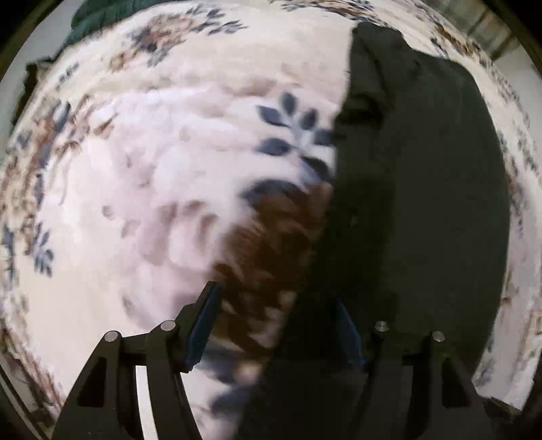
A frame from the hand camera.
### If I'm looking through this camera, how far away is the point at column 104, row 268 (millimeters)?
119

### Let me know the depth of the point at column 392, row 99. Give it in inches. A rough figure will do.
7

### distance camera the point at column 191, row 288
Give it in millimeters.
126

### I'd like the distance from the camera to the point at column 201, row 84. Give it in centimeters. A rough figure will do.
15

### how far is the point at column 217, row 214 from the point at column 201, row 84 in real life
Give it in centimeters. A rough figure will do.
13

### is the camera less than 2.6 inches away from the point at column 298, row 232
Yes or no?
No.

